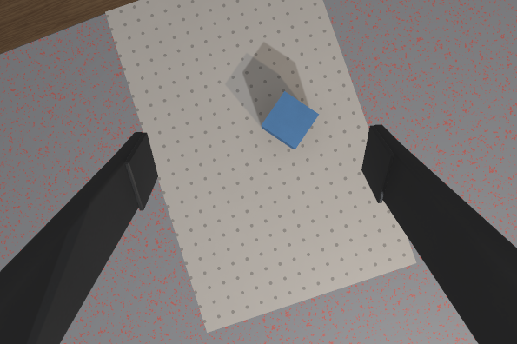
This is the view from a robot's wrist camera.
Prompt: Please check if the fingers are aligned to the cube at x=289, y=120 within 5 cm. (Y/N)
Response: N.

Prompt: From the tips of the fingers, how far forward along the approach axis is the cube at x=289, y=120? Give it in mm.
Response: About 176 mm.

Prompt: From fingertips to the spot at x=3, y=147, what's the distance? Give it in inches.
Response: About 15.9 in.

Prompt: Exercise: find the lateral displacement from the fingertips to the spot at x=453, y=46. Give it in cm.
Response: Right 24.4 cm.

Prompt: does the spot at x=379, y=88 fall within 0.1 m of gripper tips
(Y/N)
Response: N.

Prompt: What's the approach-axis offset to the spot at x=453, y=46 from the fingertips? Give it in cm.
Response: About 25.9 cm.

